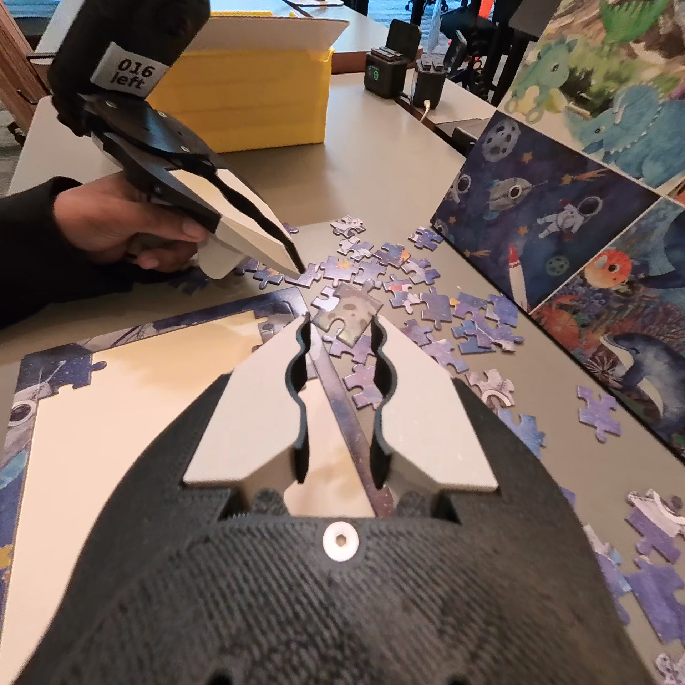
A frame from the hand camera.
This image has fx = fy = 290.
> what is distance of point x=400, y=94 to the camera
536 mm
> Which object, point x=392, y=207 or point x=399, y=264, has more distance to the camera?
point x=392, y=207
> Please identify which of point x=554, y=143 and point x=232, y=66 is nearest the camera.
point x=554, y=143
